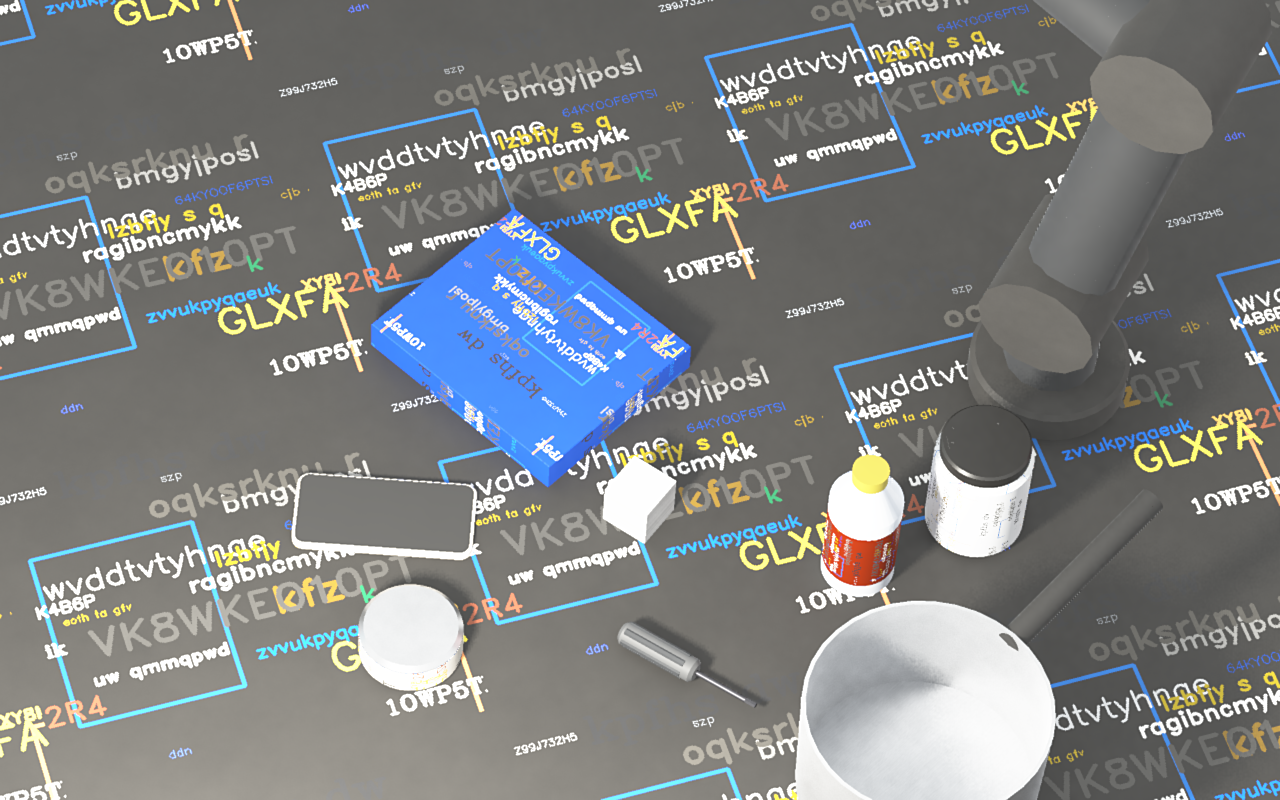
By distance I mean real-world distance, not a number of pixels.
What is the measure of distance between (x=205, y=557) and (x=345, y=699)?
17.9 cm

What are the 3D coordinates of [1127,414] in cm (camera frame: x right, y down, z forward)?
(41.2, 1.2, 433.8)

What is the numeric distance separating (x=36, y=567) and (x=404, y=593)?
30.7 cm

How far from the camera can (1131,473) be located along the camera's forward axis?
4.304 m

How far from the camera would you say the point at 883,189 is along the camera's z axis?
175.78 inches

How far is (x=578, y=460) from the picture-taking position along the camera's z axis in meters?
4.284

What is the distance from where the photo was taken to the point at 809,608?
4.212m

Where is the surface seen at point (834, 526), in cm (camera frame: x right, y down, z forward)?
(15.8, 10.3, 416.1)

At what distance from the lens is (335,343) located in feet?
14.254

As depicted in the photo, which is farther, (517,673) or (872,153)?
(872,153)

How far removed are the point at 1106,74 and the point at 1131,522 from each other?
0.393m

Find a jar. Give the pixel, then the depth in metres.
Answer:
[979, 481], 4.158 metres

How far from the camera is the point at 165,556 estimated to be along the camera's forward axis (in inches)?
165.89

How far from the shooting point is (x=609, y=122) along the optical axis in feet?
14.744

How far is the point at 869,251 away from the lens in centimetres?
442.5

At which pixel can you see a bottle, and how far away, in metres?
(862, 528), 4.141 metres

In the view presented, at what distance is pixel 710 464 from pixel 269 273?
420 mm
